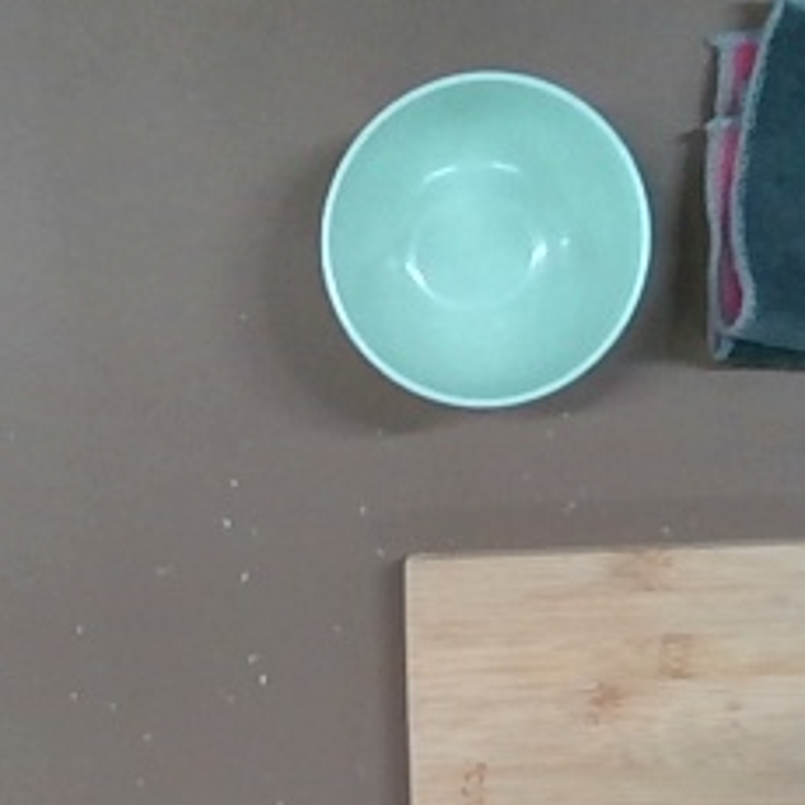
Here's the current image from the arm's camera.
In reality, the blue bowl is 11.9 cm wide.
The camera's distance to the blue bowl comes out to 52.5 cm.
